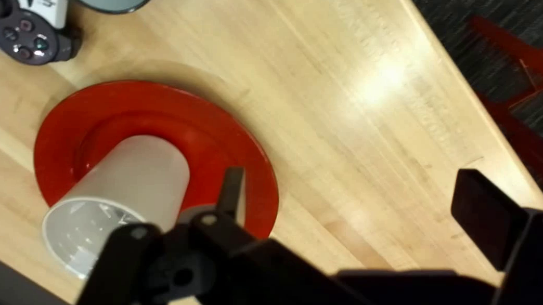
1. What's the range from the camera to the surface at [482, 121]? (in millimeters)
359 mm
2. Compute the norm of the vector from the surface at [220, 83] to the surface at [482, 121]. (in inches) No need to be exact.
10 in
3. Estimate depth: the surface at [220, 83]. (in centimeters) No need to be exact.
36 cm
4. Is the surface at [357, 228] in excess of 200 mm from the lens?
yep
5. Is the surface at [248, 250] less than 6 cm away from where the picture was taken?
nope
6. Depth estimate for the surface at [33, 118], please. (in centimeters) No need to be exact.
40 cm
